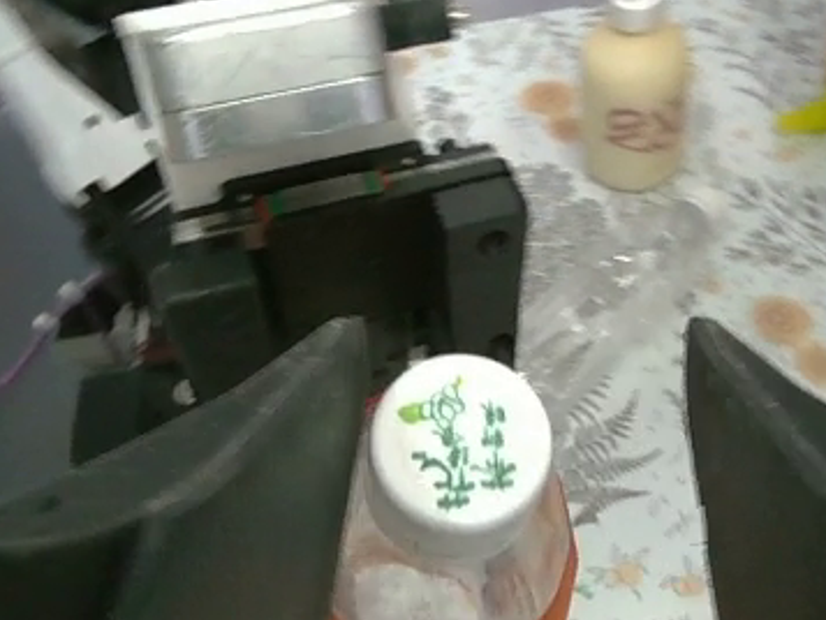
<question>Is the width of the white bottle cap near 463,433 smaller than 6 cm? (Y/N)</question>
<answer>Y</answer>
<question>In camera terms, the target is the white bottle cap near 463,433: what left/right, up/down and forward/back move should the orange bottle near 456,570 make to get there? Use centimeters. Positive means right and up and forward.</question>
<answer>0, 2, 0</answer>
